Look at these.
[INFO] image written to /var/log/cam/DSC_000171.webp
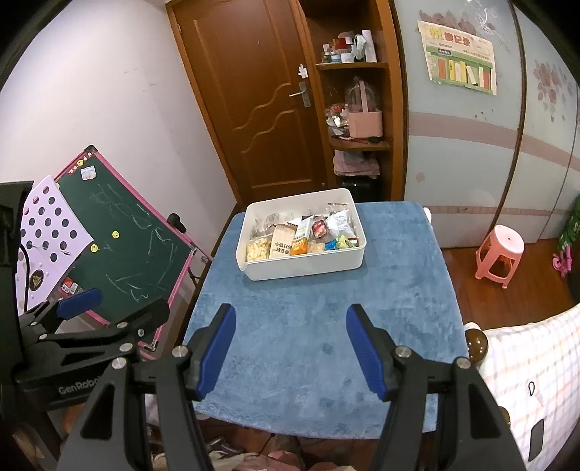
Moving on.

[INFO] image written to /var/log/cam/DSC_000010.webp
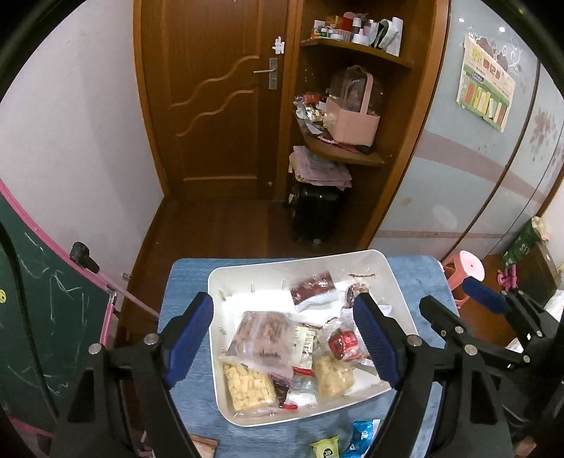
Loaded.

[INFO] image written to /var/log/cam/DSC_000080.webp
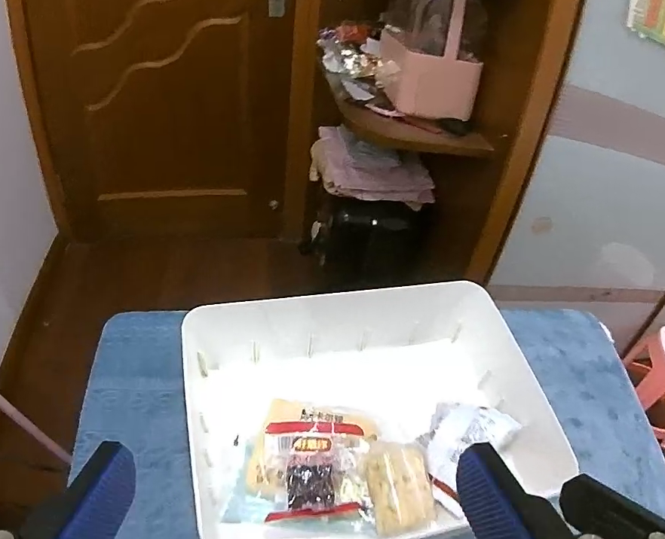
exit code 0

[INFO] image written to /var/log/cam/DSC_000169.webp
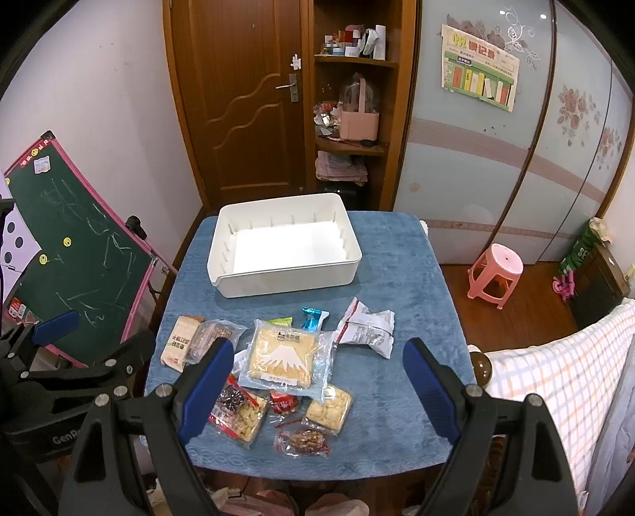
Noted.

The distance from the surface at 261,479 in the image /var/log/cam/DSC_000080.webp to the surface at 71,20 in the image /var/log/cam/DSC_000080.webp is 1.38 m.
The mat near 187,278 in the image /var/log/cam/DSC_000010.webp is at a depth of 0.42 m.
